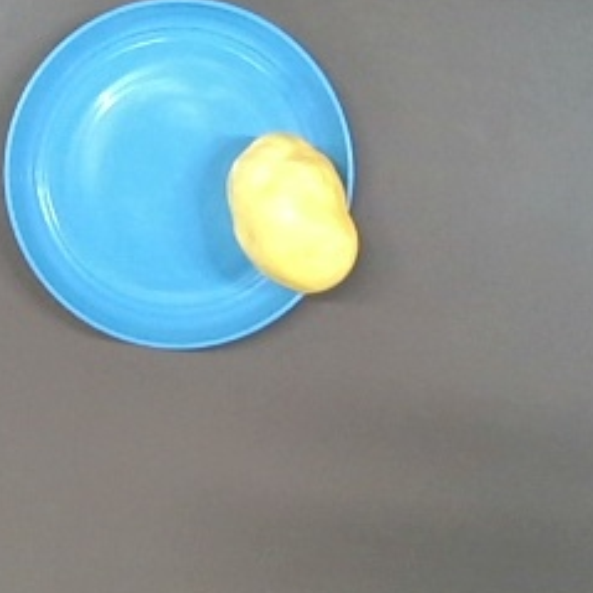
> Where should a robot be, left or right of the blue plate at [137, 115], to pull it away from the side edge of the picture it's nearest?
right
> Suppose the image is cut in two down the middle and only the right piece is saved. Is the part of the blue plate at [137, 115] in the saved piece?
no
